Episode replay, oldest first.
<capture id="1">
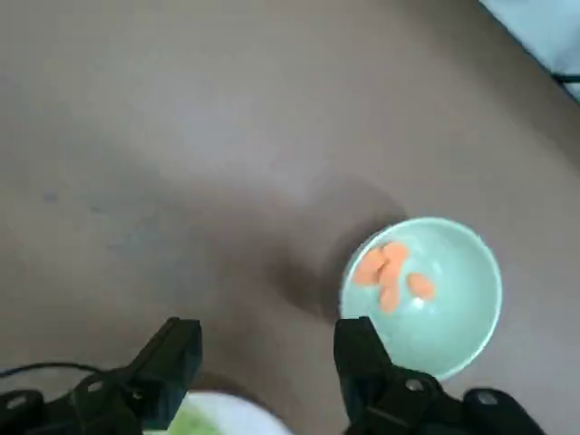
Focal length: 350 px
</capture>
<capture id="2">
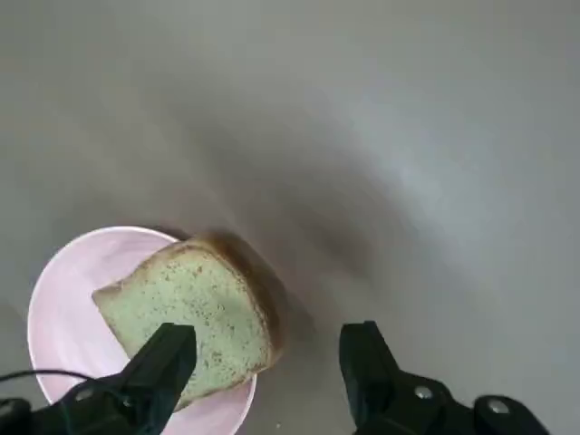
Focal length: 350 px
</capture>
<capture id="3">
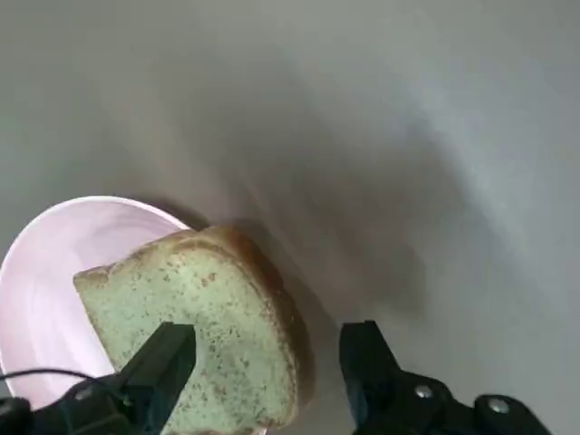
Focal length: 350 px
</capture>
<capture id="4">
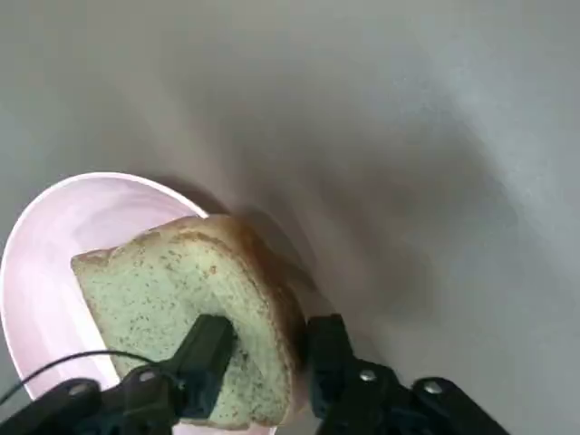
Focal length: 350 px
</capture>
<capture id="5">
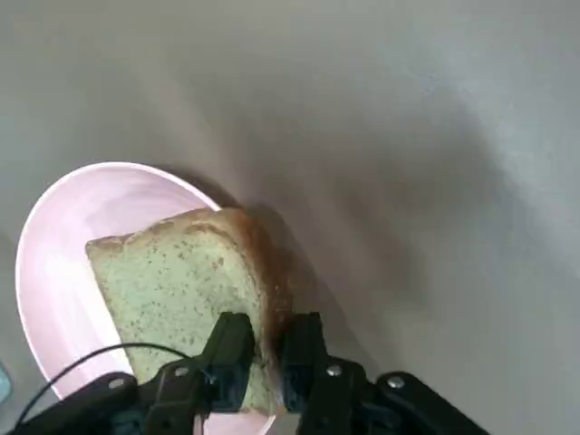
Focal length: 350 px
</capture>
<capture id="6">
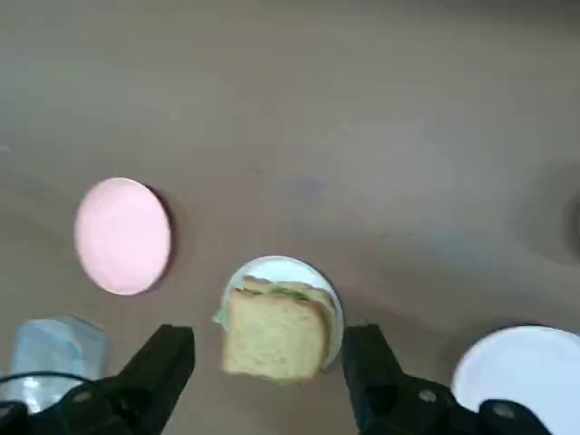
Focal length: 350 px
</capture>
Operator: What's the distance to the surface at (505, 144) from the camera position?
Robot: Looks like 42.2 centimeters.
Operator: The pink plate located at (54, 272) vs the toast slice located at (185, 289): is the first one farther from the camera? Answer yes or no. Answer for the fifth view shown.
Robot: yes
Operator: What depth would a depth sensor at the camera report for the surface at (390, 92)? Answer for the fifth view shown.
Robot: It's 16.8 centimeters away.
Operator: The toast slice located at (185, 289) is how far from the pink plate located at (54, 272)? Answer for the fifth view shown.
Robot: About 13.0 centimeters, straight-line.
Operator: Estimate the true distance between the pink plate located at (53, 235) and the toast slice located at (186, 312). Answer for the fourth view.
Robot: Straight line: 11.7 centimeters.
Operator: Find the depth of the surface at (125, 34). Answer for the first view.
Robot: It's roughly 25.8 centimeters from the lens.
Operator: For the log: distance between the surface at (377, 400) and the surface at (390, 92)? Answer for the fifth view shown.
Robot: 13.5 centimeters
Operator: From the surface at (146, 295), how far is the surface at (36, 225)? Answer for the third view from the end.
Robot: Looks like 9.7 centimeters.
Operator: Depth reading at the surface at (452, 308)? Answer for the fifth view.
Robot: 17.9 centimeters or so.
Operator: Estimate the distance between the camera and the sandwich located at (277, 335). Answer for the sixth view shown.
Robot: It's roughly 45.7 centimeters from the lens.
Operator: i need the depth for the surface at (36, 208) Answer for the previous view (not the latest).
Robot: Approximately 21.7 centimeters.
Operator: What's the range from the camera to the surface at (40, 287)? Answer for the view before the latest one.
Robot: I'd say 23.9 centimeters.
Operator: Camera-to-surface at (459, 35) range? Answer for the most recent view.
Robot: 43.4 centimeters or so.
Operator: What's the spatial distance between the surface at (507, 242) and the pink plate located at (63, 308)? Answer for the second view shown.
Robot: approx 35.1 centimeters
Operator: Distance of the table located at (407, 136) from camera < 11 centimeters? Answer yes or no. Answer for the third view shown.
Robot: no
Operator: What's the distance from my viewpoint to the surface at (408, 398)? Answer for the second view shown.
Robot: About 9.0 centimeters.
